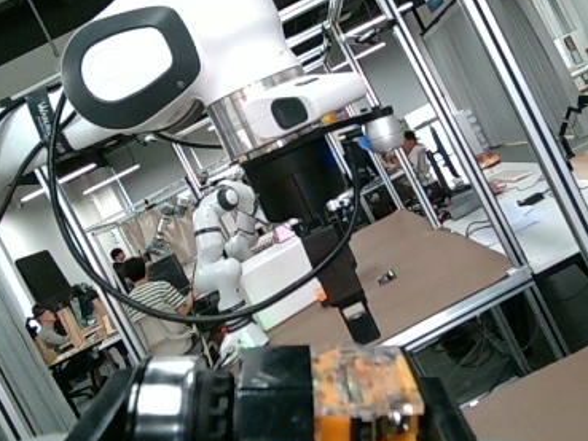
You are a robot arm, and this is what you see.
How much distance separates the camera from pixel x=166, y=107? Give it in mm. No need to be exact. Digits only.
452
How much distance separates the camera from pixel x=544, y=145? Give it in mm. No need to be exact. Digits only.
1174
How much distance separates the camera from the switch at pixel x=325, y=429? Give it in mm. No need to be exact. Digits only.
128
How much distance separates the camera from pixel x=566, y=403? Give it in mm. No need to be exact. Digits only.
1110
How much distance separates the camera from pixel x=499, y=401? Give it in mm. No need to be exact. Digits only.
1234
